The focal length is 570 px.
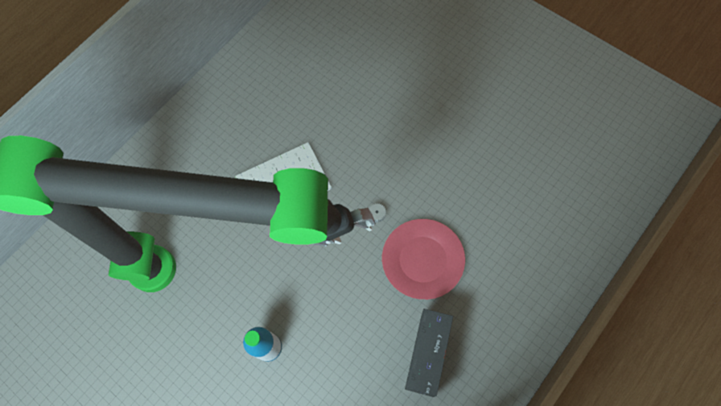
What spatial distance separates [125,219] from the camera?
144.2cm

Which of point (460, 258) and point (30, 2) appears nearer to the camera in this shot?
point (460, 258)

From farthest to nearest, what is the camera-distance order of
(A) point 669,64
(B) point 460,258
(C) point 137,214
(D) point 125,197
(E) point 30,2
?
(E) point 30,2 > (A) point 669,64 > (C) point 137,214 > (B) point 460,258 > (D) point 125,197

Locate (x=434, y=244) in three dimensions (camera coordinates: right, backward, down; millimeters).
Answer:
(179, -1376, 100)

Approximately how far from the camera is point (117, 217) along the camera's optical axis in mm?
1444

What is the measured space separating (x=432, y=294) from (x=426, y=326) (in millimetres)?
126

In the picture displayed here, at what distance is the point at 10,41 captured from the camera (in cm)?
239.2

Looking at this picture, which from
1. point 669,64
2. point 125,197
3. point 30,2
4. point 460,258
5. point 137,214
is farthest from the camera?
point 30,2

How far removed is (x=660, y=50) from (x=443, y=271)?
4.945ft

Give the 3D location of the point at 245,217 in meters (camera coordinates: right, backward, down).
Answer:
(-0.168, -0.835, 0.022)

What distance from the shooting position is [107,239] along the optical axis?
1.08 meters

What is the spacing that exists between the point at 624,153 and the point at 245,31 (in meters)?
1.07

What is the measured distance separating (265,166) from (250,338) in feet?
1.57

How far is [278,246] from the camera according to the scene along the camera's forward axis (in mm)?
1398

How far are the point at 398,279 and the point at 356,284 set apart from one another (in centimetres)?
10.2

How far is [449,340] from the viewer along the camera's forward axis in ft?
4.27

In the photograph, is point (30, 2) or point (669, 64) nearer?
point (669, 64)

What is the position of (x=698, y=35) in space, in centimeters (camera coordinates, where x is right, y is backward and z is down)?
(132.4, -224.1, -65.6)

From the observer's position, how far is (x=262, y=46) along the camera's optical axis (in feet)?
5.26

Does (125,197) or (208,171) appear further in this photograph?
(208,171)

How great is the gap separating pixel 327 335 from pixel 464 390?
32.8 centimetres

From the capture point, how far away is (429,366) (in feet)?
3.89

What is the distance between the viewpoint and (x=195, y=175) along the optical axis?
84.2 centimetres
